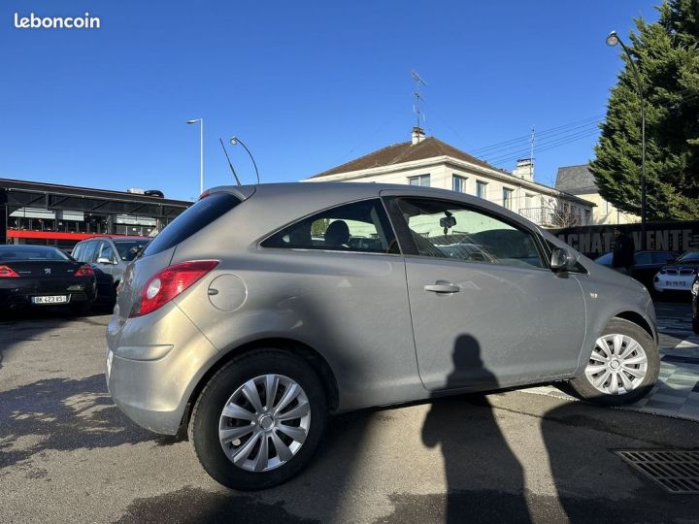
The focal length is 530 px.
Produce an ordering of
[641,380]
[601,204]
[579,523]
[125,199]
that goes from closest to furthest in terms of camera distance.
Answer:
1. [579,523]
2. [641,380]
3. [125,199]
4. [601,204]

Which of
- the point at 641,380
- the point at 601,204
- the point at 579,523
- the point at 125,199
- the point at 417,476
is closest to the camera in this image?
the point at 579,523

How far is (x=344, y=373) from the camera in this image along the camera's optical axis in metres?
3.03

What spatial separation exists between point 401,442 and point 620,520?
4.51 ft

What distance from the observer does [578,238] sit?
27672mm

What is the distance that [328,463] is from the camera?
10.4 ft

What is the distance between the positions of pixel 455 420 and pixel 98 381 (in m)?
3.41

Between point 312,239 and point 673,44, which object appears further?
point 673,44

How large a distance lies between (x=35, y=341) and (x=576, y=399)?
680 centimetres

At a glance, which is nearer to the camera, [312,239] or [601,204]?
[312,239]

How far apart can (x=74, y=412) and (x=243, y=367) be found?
7.20 feet

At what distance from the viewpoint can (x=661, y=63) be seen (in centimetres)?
2341

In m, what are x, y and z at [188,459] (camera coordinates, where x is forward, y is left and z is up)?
(3.25, 0.99, -1.22)

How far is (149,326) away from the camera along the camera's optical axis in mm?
2742

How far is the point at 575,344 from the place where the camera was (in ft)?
12.6

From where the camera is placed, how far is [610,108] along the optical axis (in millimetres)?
27906

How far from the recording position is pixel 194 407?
276 centimetres

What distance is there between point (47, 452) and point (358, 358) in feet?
6.89

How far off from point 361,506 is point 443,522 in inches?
16.4

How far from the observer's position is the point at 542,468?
309 cm

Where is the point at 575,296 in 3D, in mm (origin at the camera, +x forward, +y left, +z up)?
(3828, -1638, -250)

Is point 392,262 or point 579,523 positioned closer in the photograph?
point 579,523

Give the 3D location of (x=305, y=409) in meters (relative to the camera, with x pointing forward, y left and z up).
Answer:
(2.92, 0.24, -0.82)
